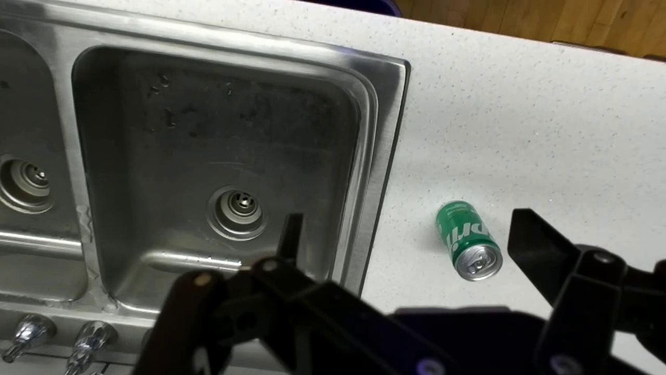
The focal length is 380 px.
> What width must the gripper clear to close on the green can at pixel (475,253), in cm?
5.2 centimetres
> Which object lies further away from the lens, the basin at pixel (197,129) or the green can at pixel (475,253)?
The basin
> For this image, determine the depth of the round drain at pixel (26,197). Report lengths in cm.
69.8 centimetres
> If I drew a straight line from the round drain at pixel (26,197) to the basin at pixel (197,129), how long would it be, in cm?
37.1 centimetres
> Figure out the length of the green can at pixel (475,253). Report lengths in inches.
4.4 inches
